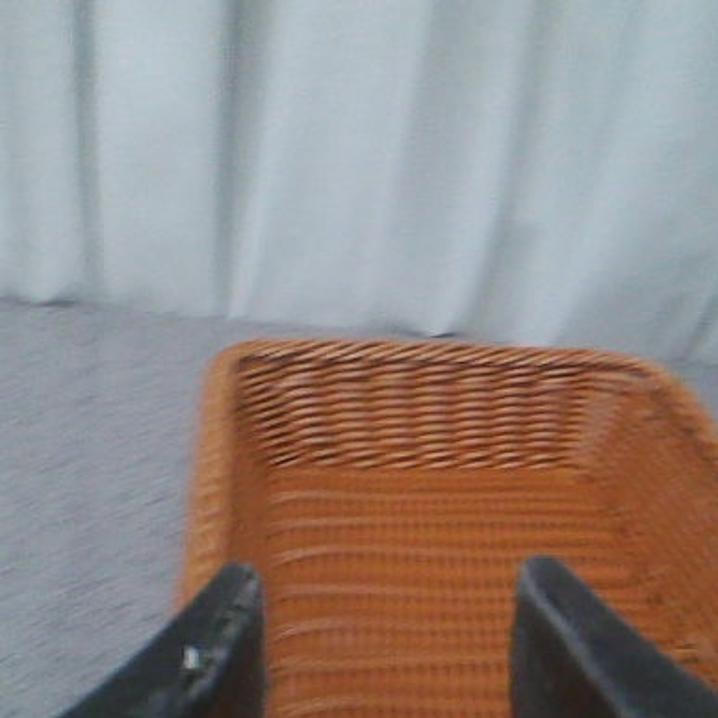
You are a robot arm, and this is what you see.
For alignment with the brown woven wicker basket seen at 442,613, is a left correction of the hand required? Answer in JSON.
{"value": false}
How much reach is still needed along the approach axis to get level with the brown woven wicker basket seen at 442,613 (meters)? Round it. Answer in JSON.
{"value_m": 0.23}
